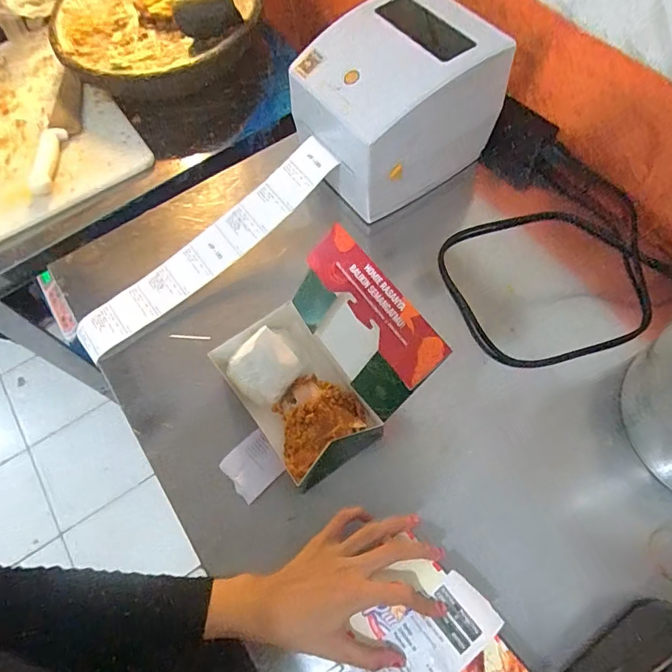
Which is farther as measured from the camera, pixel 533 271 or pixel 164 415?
pixel 533 271

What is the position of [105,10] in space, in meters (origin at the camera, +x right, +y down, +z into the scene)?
(-0.380, -0.533, 0.761)

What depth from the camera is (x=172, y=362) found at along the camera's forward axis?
548mm

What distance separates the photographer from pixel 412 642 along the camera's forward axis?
362 mm

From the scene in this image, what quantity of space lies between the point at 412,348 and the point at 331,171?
282mm

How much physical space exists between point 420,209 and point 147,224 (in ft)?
1.271

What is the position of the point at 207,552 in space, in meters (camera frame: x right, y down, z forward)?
(-0.143, 0.241, 0.492)

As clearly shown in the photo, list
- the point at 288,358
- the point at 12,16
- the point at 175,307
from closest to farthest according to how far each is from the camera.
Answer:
the point at 288,358, the point at 175,307, the point at 12,16

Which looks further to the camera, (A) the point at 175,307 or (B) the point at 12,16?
(B) the point at 12,16

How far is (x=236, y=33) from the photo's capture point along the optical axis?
70.4 cm

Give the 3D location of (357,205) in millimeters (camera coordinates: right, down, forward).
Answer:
(27, -168, 593)

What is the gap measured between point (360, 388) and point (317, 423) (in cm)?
6.1

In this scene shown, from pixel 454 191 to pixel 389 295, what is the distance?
33.3cm

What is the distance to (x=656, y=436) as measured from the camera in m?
0.459

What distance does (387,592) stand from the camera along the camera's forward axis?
1.169ft

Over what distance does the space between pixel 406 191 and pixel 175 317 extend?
0.340 metres

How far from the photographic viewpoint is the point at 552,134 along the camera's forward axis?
0.633m

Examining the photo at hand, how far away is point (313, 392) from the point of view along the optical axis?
485 millimetres

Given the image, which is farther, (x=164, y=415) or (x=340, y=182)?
(x=340, y=182)

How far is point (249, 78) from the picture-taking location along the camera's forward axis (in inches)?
31.47

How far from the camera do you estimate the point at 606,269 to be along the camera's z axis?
706 mm

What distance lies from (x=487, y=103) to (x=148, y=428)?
0.561 meters

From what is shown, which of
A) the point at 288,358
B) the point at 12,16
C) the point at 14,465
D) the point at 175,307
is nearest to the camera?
the point at 288,358
